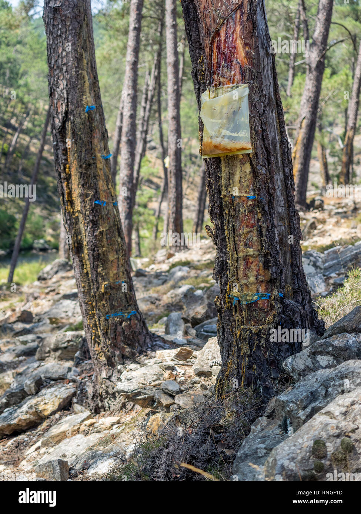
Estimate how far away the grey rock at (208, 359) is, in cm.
366.8
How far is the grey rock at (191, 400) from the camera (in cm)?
309.2
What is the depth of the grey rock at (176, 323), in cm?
486.7
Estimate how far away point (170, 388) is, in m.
3.31
